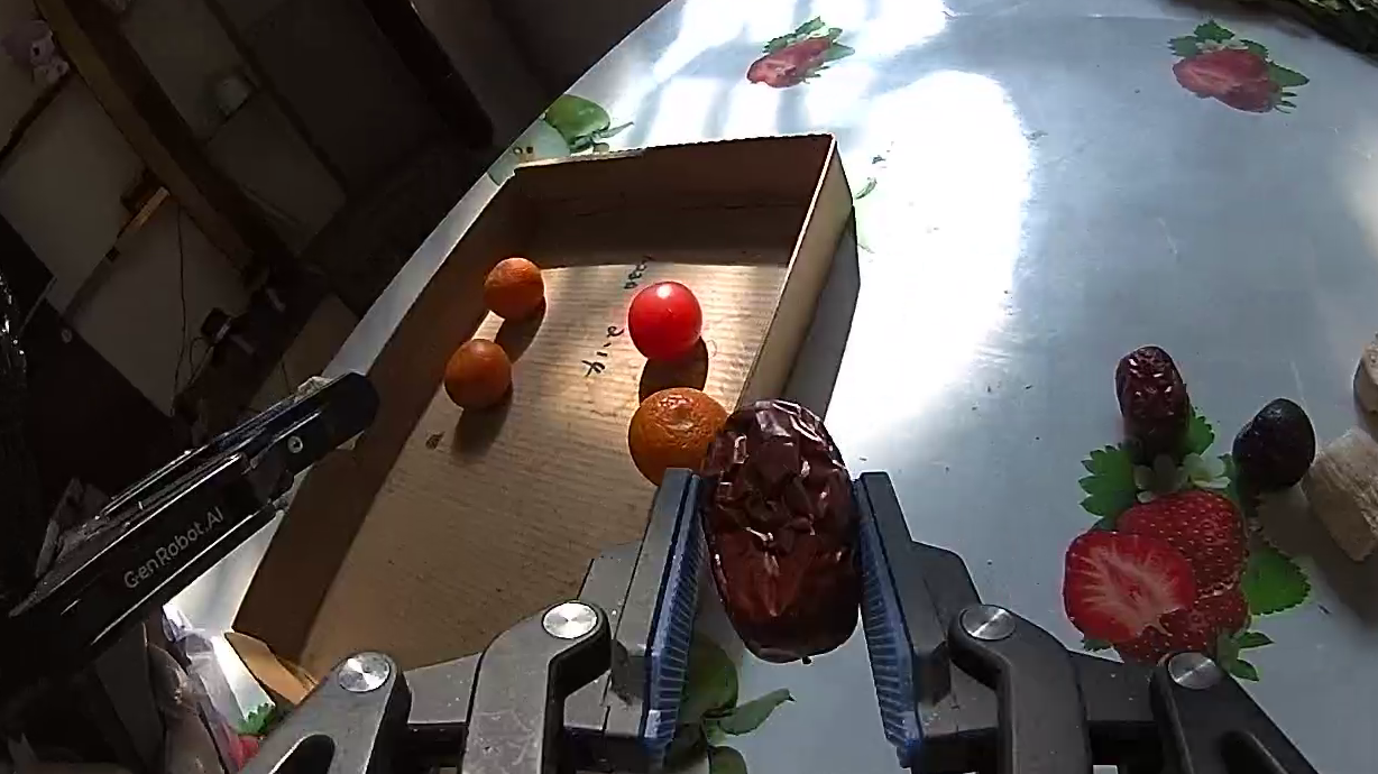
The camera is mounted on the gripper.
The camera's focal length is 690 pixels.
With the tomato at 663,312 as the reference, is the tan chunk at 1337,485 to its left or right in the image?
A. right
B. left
A.
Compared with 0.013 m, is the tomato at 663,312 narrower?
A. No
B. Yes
A.
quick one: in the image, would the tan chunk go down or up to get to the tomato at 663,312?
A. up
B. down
A.
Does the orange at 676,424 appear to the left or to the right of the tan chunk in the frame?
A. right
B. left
B.
